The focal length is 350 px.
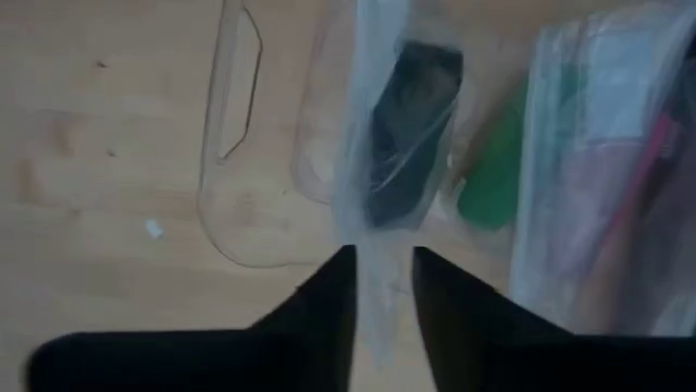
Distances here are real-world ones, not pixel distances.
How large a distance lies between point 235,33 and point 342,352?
0.254 metres

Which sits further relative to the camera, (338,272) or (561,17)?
(561,17)

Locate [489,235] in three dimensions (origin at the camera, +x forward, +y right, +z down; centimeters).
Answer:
(26.3, 10.4, 2.9)

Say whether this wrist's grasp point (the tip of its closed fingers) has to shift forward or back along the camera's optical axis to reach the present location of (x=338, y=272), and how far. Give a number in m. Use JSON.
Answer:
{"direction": "back", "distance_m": 0.027}

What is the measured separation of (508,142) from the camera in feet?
0.733

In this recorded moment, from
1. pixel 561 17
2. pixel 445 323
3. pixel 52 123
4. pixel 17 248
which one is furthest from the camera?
pixel 17 248

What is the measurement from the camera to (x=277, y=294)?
0.996 ft

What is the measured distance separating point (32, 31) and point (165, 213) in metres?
0.177

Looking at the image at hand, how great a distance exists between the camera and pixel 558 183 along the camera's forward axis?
20.8cm

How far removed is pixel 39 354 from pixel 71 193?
1.155 ft

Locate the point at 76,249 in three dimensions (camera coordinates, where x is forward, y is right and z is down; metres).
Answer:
(0.325, -0.256, 0.049)

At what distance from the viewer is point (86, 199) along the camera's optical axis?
12.19 inches

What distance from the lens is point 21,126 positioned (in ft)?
0.992

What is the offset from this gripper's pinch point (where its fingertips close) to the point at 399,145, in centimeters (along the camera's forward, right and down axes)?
(12.8, 2.2, -5.3)

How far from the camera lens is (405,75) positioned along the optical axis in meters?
0.238

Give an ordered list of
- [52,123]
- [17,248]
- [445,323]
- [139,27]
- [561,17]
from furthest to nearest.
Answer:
1. [17,248]
2. [52,123]
3. [139,27]
4. [561,17]
5. [445,323]

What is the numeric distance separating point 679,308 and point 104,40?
0.463m

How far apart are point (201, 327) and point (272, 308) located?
7.5cm

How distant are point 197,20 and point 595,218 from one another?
30.7cm

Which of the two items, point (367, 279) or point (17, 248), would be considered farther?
point (17, 248)

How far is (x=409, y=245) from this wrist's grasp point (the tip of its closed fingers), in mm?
168

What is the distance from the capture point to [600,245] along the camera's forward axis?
234 millimetres

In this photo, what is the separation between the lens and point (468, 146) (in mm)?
249

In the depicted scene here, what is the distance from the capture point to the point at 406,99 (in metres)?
0.239

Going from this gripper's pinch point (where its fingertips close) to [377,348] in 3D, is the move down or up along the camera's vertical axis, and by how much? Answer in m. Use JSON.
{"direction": "down", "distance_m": 0.112}

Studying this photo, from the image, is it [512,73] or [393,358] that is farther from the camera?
[393,358]

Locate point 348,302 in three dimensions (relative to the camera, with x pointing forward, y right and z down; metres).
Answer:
(0.074, -0.001, 0.022)
